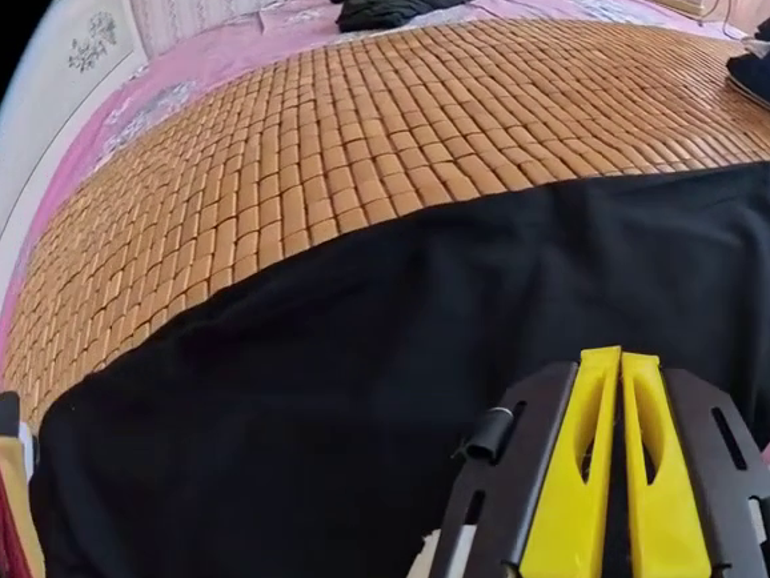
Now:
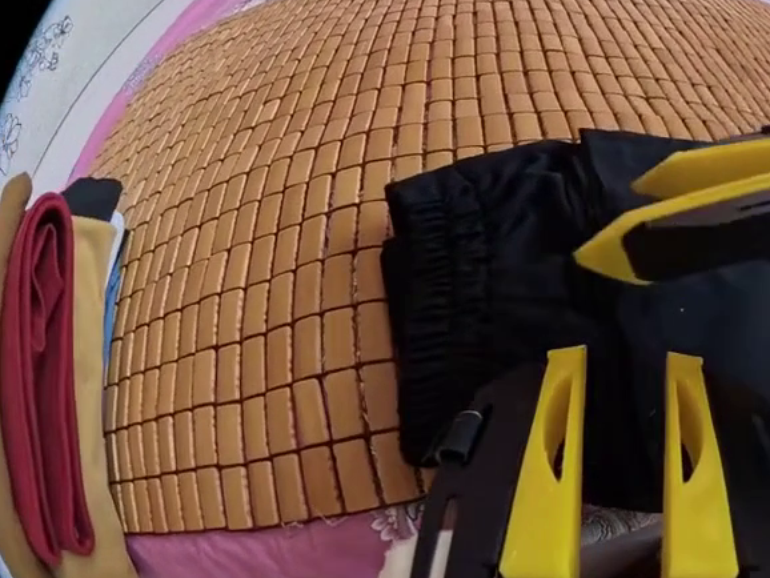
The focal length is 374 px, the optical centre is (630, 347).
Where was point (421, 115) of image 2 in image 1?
[231, 256]
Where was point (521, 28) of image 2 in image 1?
[325, 125]
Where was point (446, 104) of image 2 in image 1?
[253, 236]
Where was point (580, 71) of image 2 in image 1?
[381, 153]
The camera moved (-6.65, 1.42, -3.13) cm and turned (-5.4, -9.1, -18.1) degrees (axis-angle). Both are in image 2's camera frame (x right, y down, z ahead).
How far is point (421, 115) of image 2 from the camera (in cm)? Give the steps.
Match in image 1: (231, 256)
Lens distortion: too large to triangulate
Depth by eye ≈ 24.9 cm
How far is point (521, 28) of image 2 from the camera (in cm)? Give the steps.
Match in image 1: (325, 125)
Lens distortion: too large to triangulate
Depth by eye ≈ 32.4 cm
